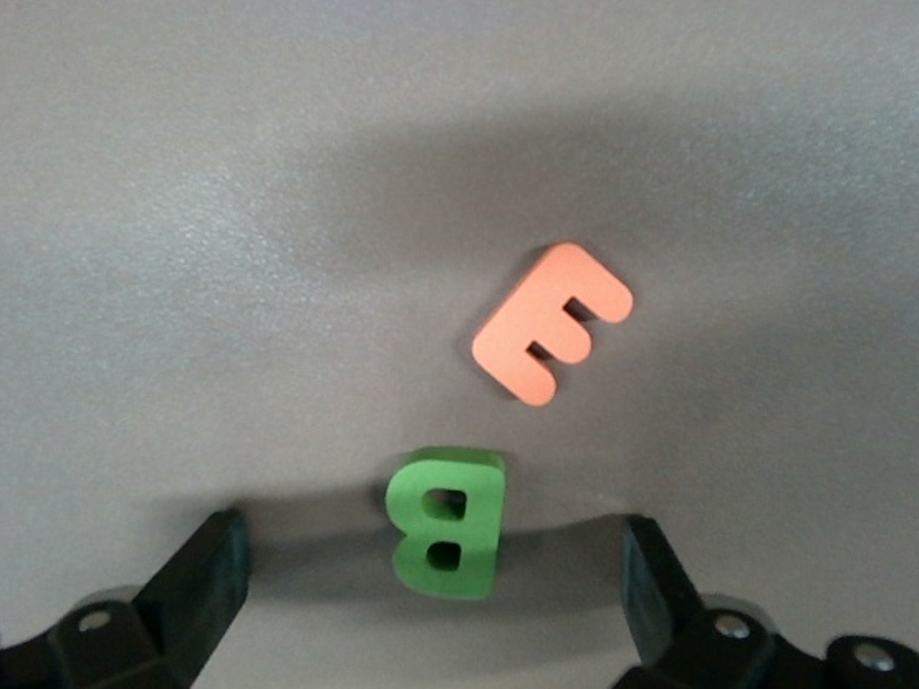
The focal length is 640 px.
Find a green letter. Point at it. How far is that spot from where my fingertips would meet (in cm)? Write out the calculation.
Where the fingertips would meet: pixel (435, 547), depth ≈ 16.4 cm
Green letter: pixel (446, 489), depth ≈ 14.7 cm
Forward = object depth − fingertip depth = 14.7 − 16.4 = -1.7 cm
Right of the fingertips ≈ 0.4 cm
Down from the fingertips ≈ -2.0 cm
Total distance = √(forward² + right² + down²) = √((-1.7)² + 0.4² + (-2.0)²) = 2.7 cm
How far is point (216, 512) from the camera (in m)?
0.147
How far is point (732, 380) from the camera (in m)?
0.144
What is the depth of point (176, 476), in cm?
14.8
